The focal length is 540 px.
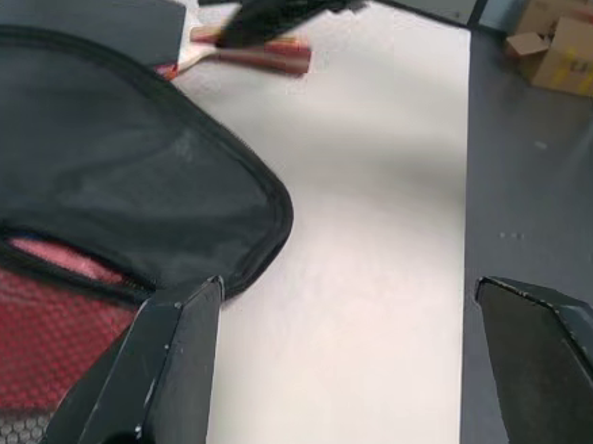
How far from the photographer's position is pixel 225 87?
0.407 m

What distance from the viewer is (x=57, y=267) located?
0.720 ft

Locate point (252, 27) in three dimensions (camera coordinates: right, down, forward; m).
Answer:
(-0.023, -0.103, 0.288)

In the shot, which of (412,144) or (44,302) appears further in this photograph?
(412,144)

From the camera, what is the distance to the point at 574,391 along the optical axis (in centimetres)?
6.7

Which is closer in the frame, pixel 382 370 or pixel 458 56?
pixel 382 370

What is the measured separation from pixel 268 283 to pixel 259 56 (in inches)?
9.71

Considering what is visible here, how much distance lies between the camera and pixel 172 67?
1.315ft

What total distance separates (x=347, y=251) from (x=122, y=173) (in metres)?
0.127

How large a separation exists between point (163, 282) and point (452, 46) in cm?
47.1

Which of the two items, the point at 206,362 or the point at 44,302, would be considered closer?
the point at 206,362

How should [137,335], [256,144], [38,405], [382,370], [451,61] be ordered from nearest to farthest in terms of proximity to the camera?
[137,335] → [38,405] → [382,370] → [256,144] → [451,61]

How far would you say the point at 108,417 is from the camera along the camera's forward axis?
6.1cm

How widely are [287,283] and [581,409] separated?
20.5 centimetres

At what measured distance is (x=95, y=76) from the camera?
0.352m

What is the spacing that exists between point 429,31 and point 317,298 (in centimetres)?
44.6

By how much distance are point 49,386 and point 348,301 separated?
13.9 cm

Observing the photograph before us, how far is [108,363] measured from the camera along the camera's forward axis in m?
0.068

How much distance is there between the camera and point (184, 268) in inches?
9.67

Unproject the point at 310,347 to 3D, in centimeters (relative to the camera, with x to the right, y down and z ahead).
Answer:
(0.6, 5.7, 23.9)

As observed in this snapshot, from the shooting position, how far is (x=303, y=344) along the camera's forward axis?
0.787 feet

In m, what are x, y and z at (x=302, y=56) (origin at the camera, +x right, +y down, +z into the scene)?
(0.005, -0.138, 0.453)

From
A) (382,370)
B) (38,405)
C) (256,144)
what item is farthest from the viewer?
(256,144)
